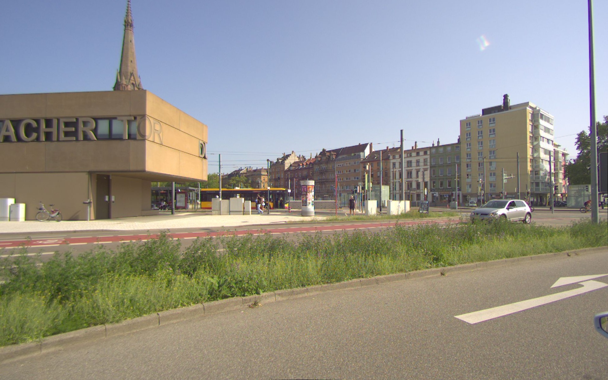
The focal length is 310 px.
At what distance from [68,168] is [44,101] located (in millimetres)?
4213

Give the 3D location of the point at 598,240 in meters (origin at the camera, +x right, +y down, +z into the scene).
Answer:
(8.76, 1.39, 9.34)

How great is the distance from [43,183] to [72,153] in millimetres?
2650

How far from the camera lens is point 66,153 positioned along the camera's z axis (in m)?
18.9

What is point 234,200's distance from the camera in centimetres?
2686

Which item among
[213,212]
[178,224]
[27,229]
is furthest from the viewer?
[213,212]

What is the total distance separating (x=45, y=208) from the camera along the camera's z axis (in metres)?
18.8

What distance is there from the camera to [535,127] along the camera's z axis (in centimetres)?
7653

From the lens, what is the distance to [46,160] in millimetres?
18926

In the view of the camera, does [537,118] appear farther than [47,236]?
Yes

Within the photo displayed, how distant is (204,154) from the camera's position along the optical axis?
27354 millimetres

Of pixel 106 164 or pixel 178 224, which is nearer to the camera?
pixel 178 224

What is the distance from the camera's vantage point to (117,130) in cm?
1891

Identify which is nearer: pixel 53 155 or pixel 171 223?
pixel 171 223

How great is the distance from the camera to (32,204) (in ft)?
62.1

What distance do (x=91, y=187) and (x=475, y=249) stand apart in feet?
68.3

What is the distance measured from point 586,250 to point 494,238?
268 cm

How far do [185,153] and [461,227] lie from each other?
20.3m

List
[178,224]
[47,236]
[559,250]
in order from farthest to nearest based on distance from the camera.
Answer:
[178,224]
[47,236]
[559,250]

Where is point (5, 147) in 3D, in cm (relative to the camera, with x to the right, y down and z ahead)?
(-1847, -267, 1911)

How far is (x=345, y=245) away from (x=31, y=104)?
2246cm

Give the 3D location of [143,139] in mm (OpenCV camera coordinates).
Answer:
(-9653, -3024, 18460)

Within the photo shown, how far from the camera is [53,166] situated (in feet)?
62.0
